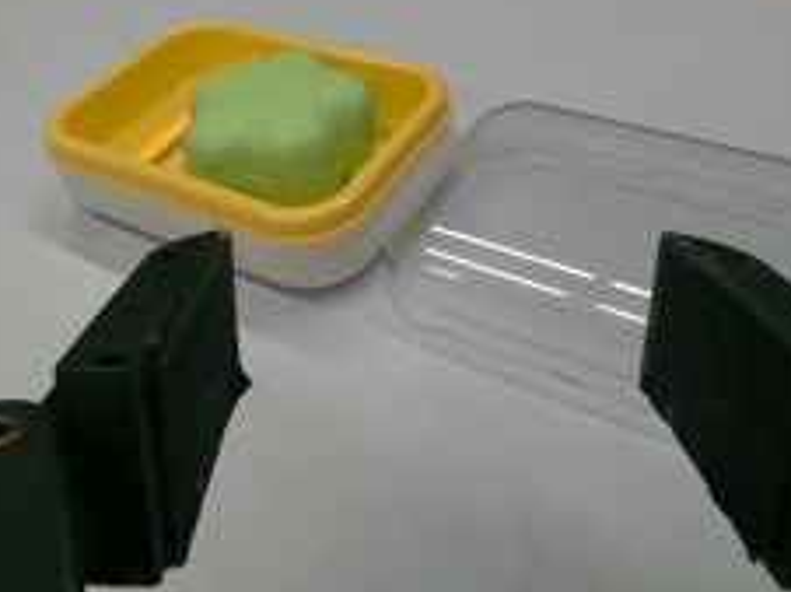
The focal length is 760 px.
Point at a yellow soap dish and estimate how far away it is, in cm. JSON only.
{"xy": [302, 246], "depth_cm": 22.2}
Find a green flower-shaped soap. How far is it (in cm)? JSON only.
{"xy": [281, 124], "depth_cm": 23.7}
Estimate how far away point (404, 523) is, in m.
0.188
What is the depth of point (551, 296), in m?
0.234
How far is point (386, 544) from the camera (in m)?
0.185
